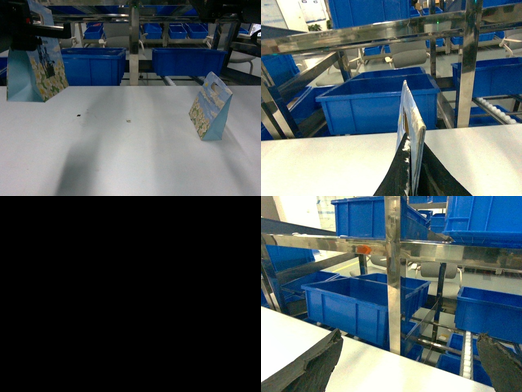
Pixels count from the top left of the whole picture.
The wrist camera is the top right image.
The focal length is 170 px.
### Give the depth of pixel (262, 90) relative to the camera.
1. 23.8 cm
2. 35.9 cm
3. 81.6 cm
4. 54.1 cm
4

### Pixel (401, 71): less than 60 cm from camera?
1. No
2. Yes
1

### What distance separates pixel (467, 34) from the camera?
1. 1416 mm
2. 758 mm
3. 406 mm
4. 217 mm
3

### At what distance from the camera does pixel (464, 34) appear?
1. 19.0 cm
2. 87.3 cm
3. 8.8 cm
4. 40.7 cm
4

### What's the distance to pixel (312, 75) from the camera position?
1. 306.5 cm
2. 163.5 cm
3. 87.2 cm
3

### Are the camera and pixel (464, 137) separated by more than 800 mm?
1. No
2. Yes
1

